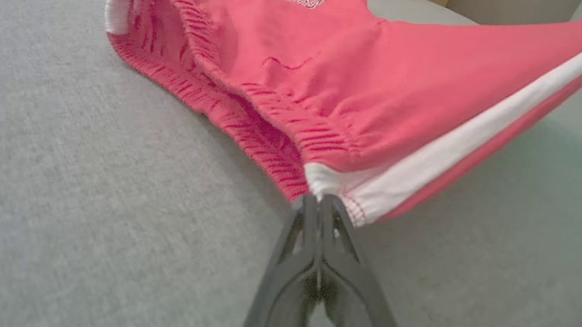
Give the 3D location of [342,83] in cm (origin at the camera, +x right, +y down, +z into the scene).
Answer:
(2.4, -3.7, 17.3)

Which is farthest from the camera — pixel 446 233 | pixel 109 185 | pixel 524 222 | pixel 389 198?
pixel 524 222

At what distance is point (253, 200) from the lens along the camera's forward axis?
16.9 centimetres

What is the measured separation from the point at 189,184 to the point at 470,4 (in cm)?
93.5

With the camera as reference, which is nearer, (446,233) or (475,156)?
(475,156)

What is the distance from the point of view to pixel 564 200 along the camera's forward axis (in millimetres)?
244

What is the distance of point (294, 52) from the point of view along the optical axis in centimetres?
19.6

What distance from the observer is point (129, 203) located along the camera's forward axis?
0.153 meters

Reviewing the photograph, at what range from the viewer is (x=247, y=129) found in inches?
6.90

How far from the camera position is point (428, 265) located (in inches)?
6.82

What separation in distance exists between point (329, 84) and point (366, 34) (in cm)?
4.8

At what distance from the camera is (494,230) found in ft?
0.668

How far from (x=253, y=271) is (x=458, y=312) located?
95 mm

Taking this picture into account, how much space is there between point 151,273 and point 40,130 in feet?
0.282

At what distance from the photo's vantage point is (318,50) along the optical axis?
0.195m

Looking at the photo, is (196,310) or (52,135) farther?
(52,135)

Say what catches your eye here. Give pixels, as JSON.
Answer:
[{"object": "waistband", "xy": [254, 106]}]

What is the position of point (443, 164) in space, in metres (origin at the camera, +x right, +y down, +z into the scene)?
(0.057, 0.000, 0.136)
